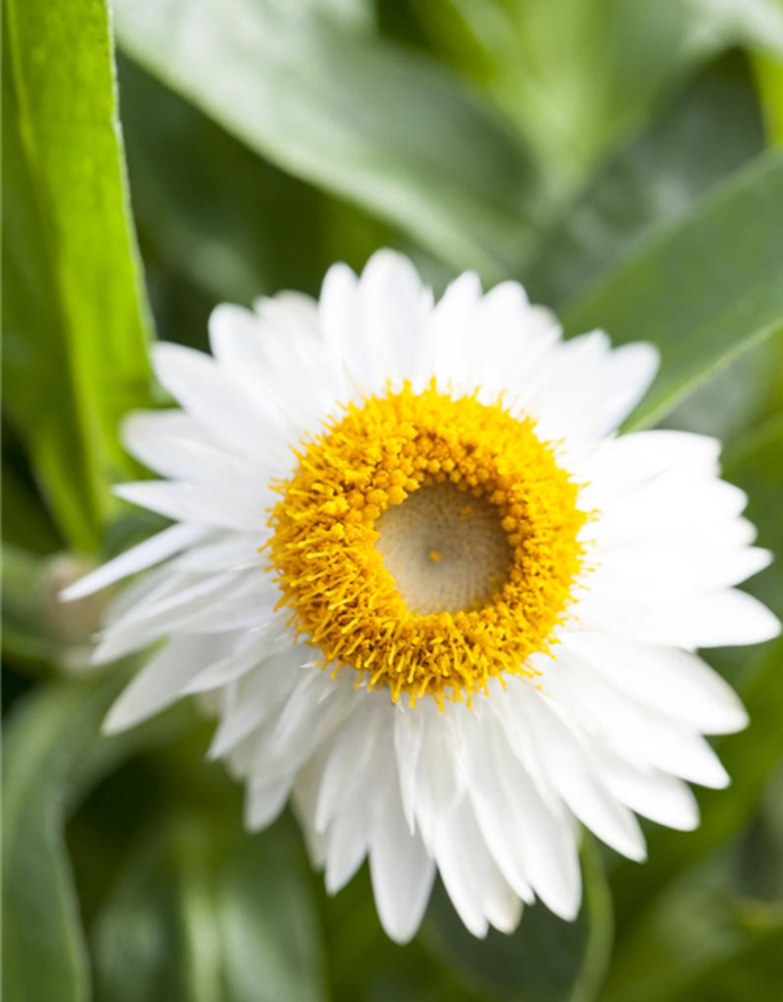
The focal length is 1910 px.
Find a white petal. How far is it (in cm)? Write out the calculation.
Pixel: (520, 822)
Edges: (465, 720), (572, 918)
Span in the image = √((572 − 465)² + (918 − 720)²) = 225 px
Real span ≈ 1.6 cm
Distance from the camera = focal length × real span ÷ span in the image = 1910 × 1.6 ÷ 225 = 13.6 cm
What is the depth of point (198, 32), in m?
0.158
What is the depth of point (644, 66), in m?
0.201
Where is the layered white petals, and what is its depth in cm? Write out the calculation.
Pixel: (515, 727)
Edges: (158, 345), (691, 827)
Span in the image = √((691 − 158)² + (827 − 345)²) = 719 px
Real span ≈ 5.2 cm
Distance from the camera = focal length × real span ÷ span in the image = 1910 × 5.2 ÷ 719 = 13.8 cm
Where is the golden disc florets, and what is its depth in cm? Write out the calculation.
Pixel: (360, 572)
Edges: (273, 531), (580, 553)
Span in the image = √((580 − 273)² + (553 − 531)²) = 308 px
Real span ≈ 2.1 cm
Distance from the camera = focal length × real span ÷ span in the image = 1910 × 2.1 ÷ 308 = 13.0 cm
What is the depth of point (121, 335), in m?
0.153
